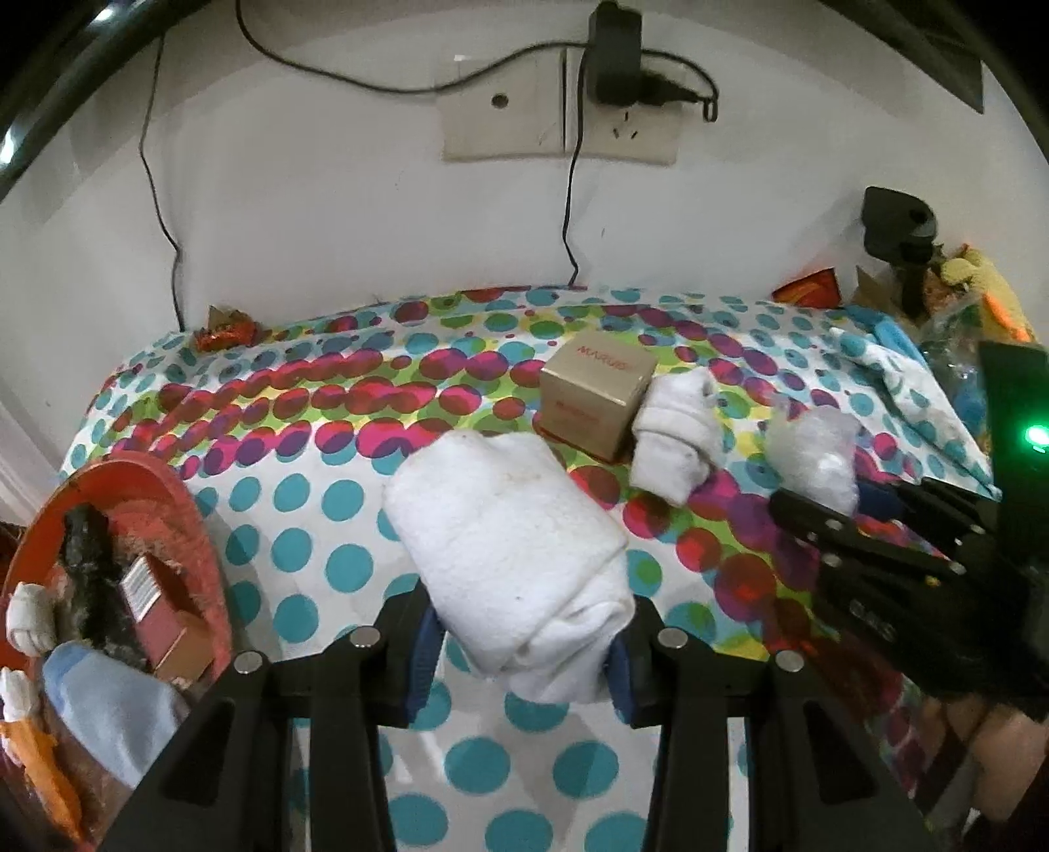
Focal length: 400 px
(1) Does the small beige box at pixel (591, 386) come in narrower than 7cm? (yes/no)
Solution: Yes.
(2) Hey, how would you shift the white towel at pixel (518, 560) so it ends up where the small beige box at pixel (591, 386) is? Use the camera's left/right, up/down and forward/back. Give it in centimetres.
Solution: Right: 3.3cm; up: 5.3cm; forward: 9.1cm.
